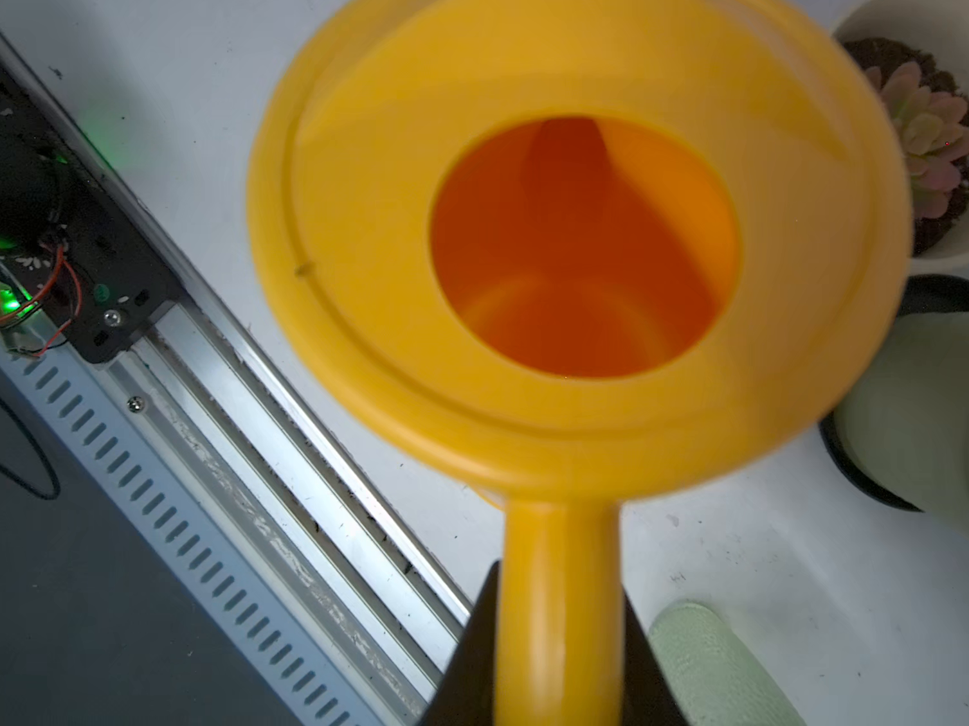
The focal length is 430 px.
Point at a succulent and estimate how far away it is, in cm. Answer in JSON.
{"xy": [924, 111], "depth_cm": 17.0}
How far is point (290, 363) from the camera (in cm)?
27.3
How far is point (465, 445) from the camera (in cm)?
4.8
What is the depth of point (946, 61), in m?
0.18
